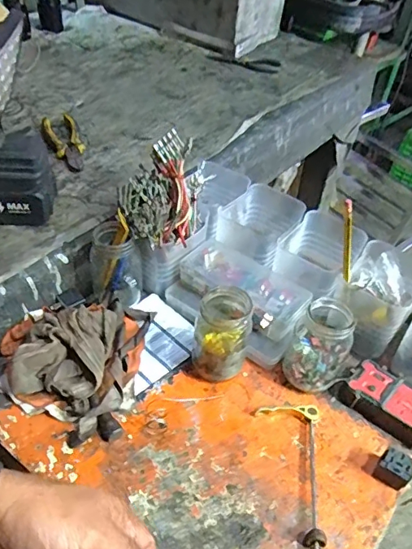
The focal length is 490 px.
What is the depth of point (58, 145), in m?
0.75
